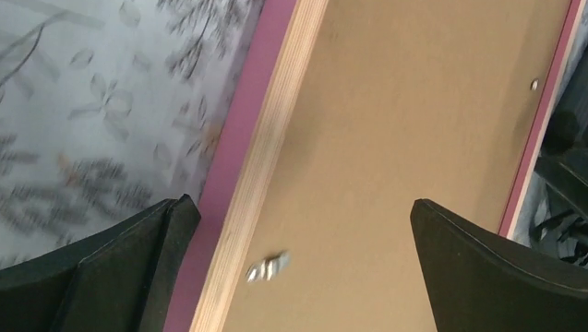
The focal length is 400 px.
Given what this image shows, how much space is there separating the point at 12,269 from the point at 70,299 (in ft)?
0.054

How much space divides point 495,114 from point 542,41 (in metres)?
0.097

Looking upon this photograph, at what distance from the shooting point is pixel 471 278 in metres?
0.097

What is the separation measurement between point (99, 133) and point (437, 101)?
0.195 metres

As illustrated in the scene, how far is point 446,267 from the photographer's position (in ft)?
0.373

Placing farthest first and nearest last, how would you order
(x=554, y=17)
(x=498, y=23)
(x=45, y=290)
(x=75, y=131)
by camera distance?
1. (x=554, y=17)
2. (x=498, y=23)
3. (x=75, y=131)
4. (x=45, y=290)

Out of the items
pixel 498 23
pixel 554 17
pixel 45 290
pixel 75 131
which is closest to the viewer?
pixel 45 290

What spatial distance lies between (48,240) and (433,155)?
216 millimetres

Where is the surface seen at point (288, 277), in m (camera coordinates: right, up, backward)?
(-0.003, -0.053, -0.192)

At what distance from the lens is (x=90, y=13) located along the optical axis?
0.119 m

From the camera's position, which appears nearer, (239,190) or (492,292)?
(492,292)

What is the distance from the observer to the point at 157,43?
13.5cm

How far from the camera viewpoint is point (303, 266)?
0.197m

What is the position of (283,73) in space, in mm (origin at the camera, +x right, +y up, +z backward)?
(-4, 35, -151)

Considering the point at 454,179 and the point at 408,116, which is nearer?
the point at 408,116

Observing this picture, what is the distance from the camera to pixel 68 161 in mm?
126

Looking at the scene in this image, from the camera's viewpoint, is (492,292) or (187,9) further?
(187,9)

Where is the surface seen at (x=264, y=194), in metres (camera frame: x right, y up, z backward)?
(-0.012, -0.011, -0.158)

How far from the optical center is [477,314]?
9.4 centimetres

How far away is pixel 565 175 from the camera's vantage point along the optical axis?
0.380 meters

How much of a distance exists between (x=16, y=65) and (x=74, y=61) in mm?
15

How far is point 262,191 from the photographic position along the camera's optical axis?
15.7cm

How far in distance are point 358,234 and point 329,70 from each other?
0.096 metres
